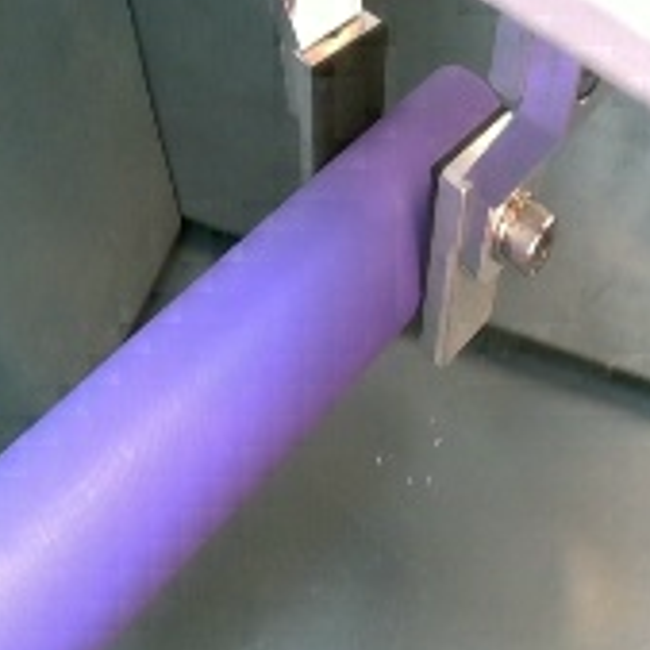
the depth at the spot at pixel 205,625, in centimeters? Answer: 20.7 centimeters
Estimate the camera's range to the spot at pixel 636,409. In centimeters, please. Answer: 23.9 centimeters
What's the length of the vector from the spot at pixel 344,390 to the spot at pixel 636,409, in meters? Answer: 0.158 meters
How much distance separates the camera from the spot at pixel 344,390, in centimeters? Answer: 14.1 centimeters
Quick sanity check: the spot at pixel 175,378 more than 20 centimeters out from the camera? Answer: no
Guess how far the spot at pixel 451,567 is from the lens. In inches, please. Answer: 8.4 inches
